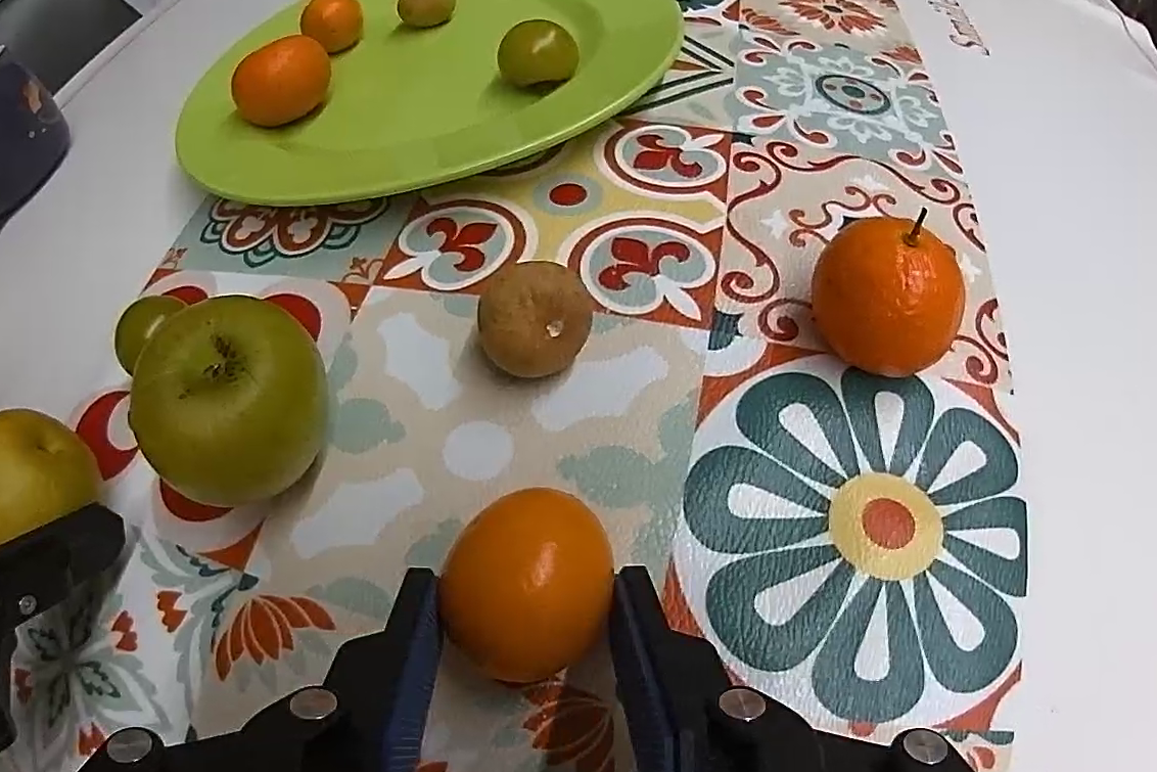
After a 90-degree clockwise rotation of the image, is the green apple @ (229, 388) positioned below or above the brown fruit @ (536, 309)?
above
A list of the two items meant to run from right to left was accidentally written left to right. Which item heads that mistaken list, the green apple or the brown fruit @ (536, 309)?
the green apple
Counting pixel rows from the top of the image, which of the green apple or the green-brown round fruit @ (536, 50) has the higher row index?
the green apple
Which would a tape measure from the camera show a bigger reading for, the green-brown round fruit @ (536, 50) or the green apple?
the green-brown round fruit
